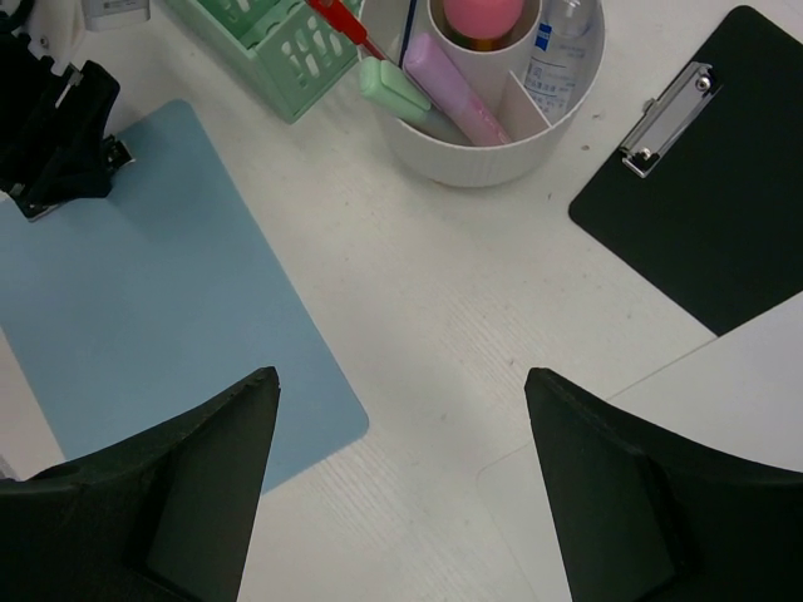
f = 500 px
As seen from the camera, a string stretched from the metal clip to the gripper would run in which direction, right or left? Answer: Left.
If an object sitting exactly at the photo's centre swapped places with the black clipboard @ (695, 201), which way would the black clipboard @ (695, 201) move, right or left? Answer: Left.
